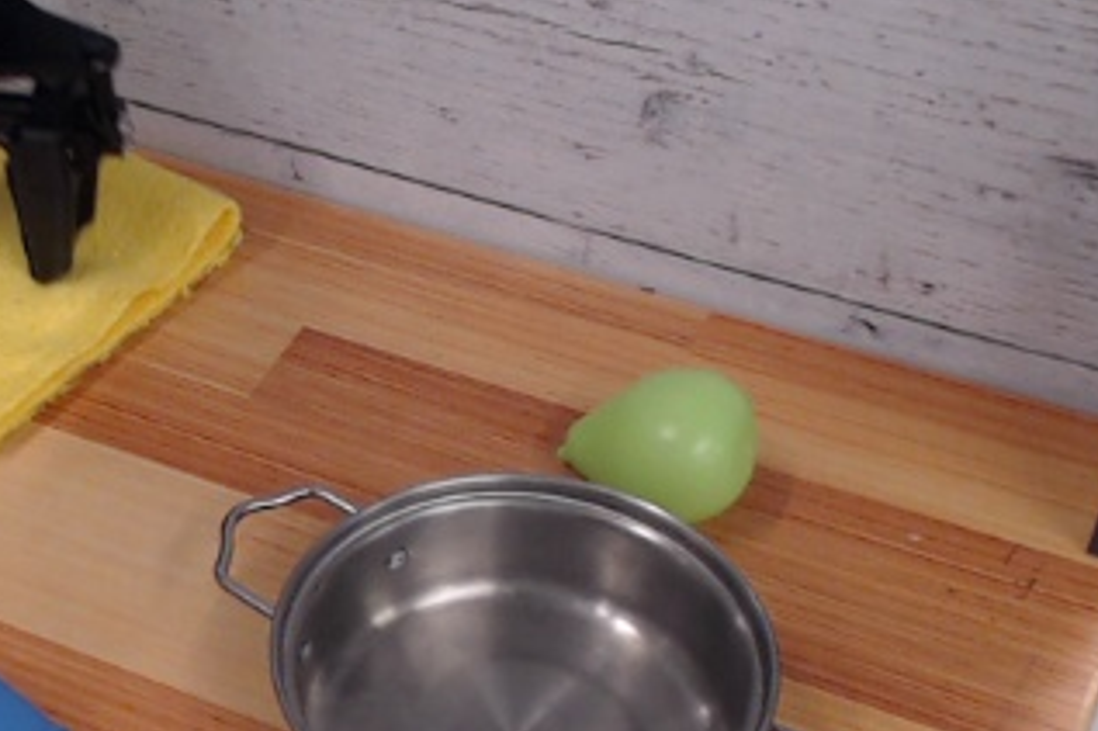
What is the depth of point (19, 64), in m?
0.497
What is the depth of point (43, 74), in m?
0.510
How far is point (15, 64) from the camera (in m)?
0.497
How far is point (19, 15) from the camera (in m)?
0.508
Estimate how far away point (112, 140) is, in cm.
51.4
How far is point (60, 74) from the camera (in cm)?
51.0
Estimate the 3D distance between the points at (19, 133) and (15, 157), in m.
0.007
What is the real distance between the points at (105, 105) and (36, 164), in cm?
2.2
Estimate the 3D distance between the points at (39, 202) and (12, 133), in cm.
2.1
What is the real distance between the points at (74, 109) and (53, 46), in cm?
1.8
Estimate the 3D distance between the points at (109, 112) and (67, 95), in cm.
1.1
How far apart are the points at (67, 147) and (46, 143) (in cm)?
0.7
